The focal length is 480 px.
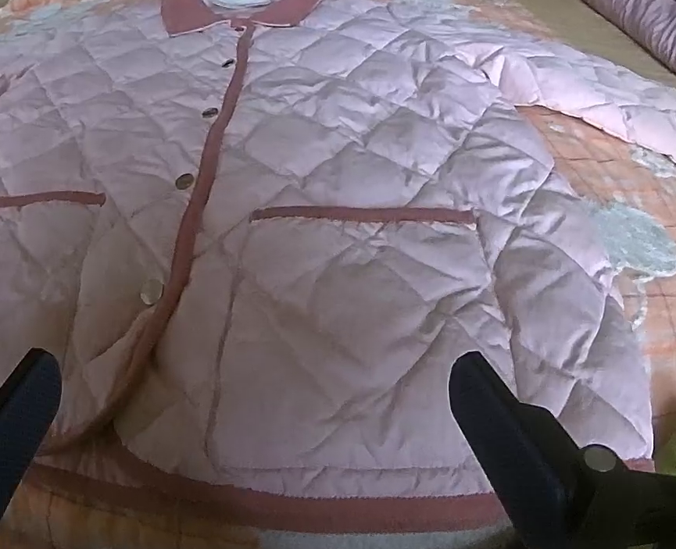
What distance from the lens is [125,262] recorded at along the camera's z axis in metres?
0.27

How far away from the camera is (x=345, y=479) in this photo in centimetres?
20.3

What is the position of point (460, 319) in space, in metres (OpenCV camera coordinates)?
(0.065, 0.024, 0.246)

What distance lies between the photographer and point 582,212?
29.4 cm

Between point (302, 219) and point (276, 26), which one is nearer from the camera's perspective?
point (302, 219)

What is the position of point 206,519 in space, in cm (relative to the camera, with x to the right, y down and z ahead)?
(-5.9, 12.3, 20.8)

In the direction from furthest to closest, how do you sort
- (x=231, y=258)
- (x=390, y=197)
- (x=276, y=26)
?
(x=276, y=26), (x=390, y=197), (x=231, y=258)

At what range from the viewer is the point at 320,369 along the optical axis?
0.23 m

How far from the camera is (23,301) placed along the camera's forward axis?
244 millimetres

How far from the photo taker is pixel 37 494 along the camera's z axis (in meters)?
0.21

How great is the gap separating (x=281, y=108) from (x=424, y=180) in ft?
0.49

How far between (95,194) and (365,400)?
0.24 meters

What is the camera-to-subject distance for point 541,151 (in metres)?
0.34

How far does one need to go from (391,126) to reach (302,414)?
9.93 inches

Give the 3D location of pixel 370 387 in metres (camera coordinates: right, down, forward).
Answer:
(0.016, 0.053, 0.222)

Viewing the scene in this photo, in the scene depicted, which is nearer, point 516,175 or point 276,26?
point 516,175

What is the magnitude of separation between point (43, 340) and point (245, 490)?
14.2 centimetres

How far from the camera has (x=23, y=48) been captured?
1.563 feet

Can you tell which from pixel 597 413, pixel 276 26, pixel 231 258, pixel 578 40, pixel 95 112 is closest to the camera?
pixel 597 413

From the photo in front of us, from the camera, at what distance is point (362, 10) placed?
54.6cm

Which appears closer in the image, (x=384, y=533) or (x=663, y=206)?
(x=384, y=533)

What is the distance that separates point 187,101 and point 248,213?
0.586 feet

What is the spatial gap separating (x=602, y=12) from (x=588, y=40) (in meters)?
0.19
